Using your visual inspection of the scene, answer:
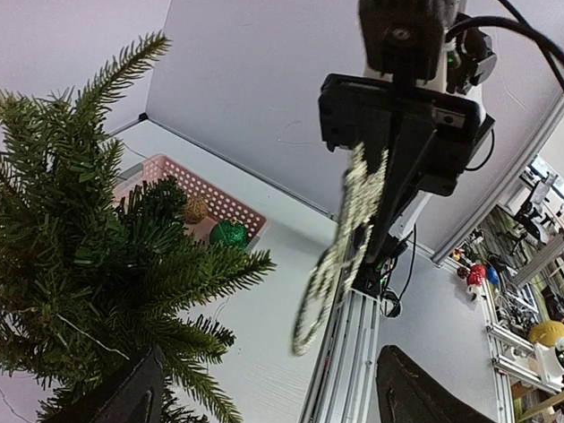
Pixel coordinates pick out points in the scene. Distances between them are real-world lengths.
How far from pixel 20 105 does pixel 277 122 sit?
731 mm

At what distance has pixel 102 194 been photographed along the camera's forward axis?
0.144 metres

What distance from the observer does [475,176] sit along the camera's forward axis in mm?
722

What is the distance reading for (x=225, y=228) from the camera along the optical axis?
22.22 inches

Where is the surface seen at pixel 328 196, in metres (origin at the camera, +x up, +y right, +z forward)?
(0.043, 0.135, 0.888)

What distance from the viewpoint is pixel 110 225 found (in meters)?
0.133

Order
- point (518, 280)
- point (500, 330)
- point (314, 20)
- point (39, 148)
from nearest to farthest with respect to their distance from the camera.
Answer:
1. point (39, 148)
2. point (314, 20)
3. point (500, 330)
4. point (518, 280)

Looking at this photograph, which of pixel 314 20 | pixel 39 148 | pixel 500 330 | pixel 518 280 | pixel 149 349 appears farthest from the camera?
pixel 518 280

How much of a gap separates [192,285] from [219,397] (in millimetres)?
80

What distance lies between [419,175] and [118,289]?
212mm

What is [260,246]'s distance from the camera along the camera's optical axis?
26.45 inches

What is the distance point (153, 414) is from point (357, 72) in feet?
2.476

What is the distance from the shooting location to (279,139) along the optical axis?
0.831m

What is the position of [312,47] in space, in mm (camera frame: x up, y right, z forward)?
(398, 78, 670)

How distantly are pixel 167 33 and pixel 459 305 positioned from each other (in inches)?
46.08

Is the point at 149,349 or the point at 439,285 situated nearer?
the point at 149,349

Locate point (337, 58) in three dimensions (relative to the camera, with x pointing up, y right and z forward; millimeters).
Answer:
(369, 138, 669)

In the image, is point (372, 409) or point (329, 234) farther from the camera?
point (329, 234)

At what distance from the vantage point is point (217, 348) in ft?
0.555

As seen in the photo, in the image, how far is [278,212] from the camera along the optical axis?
784mm

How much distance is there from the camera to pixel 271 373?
465mm

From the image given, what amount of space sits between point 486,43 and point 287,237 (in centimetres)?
59.2

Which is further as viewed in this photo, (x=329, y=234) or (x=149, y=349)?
(x=329, y=234)
